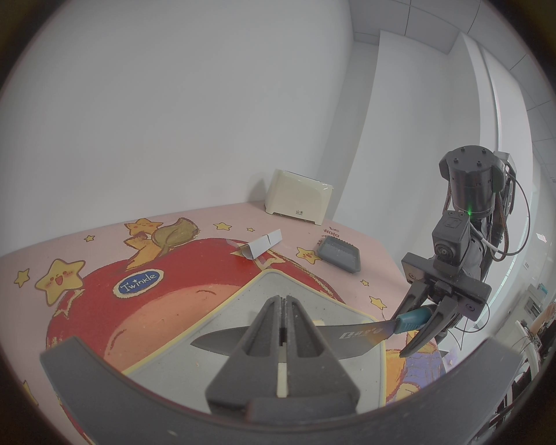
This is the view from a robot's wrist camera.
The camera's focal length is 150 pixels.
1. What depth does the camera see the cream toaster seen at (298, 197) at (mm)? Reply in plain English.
Roughly 525 millimetres.
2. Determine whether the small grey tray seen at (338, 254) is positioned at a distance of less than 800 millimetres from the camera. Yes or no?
yes
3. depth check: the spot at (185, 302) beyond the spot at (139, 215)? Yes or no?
no
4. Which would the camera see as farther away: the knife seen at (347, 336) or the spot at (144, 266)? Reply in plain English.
The spot at (144, 266), it's more distant.
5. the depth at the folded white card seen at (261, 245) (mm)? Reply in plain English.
Around 271 millimetres.
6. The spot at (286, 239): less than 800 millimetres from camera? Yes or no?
yes
